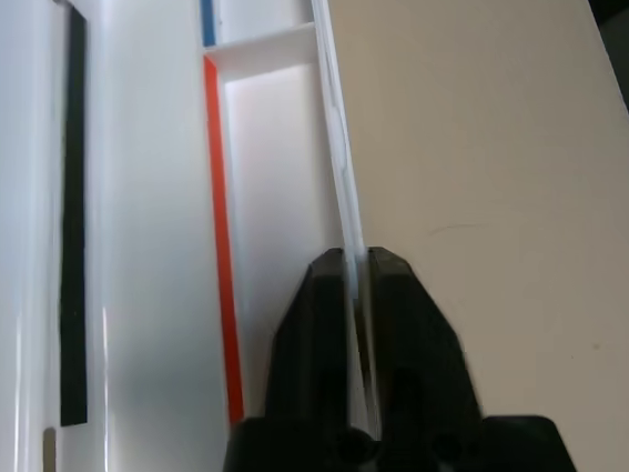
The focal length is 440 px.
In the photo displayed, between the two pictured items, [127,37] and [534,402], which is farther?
[127,37]

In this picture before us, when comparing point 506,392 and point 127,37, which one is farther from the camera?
point 127,37

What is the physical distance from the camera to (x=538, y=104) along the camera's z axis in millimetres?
142

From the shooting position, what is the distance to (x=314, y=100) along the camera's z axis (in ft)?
0.469

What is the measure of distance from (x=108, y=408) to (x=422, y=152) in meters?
0.120

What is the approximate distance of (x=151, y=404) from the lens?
0.121 m

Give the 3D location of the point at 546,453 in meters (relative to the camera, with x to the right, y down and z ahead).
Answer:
(0.032, 0.030, 0.059)

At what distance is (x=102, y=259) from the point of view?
5.18 inches

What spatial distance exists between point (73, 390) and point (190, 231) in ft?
0.177

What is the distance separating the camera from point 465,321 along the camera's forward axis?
0.409ft

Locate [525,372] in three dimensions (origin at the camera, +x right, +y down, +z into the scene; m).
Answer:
(0.059, 0.038, 0.120)

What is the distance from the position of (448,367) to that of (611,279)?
8.0cm

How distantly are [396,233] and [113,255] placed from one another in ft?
0.281

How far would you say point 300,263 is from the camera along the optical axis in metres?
0.129

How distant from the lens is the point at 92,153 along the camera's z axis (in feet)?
0.459

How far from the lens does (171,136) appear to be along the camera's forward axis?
141 mm

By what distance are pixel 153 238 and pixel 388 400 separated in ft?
0.292

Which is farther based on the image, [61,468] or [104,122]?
[104,122]

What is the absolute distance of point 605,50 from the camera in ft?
0.479

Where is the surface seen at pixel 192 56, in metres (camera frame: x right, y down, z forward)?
(-0.040, -0.060, 0.147)

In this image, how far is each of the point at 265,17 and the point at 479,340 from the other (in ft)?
0.410
